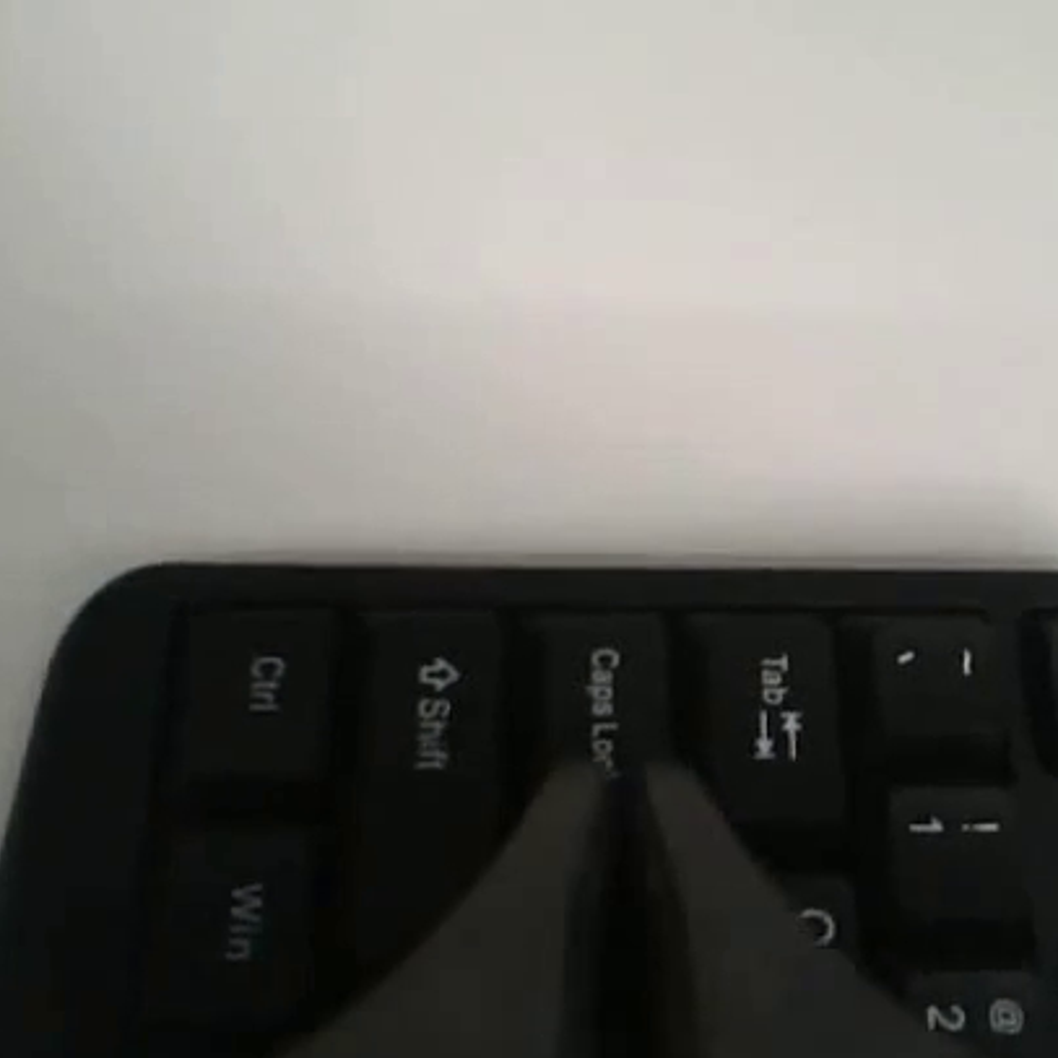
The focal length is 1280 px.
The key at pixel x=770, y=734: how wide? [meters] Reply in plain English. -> About 0.015 metres across.
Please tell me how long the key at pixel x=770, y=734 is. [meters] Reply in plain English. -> My estimate is 0.027 metres.
